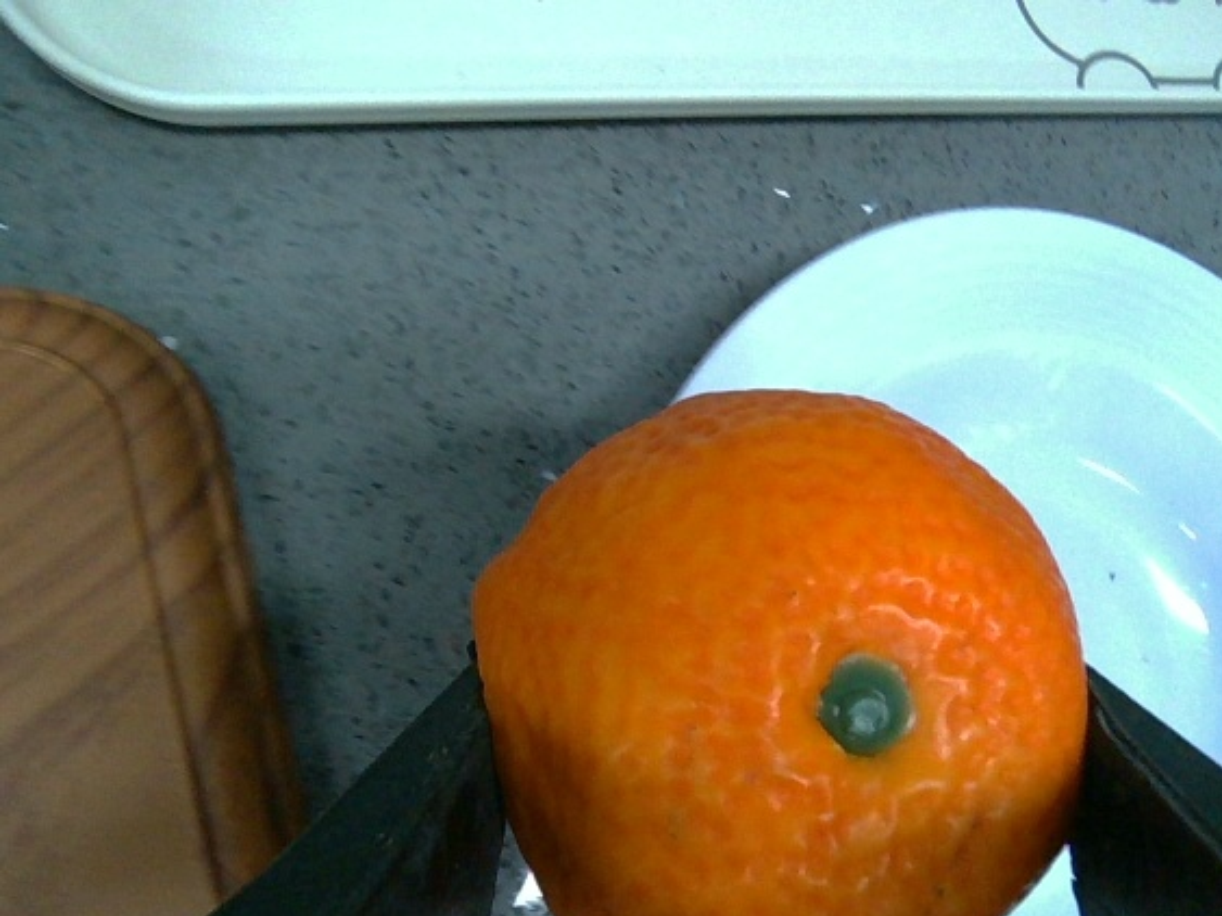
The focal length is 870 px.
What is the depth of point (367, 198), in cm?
18.4
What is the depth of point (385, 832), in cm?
7.0
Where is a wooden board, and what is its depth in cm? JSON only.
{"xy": [153, 802], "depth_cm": 14.3}
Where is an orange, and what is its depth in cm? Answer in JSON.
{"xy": [760, 552], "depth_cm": 7.8}
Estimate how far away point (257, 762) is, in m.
0.150
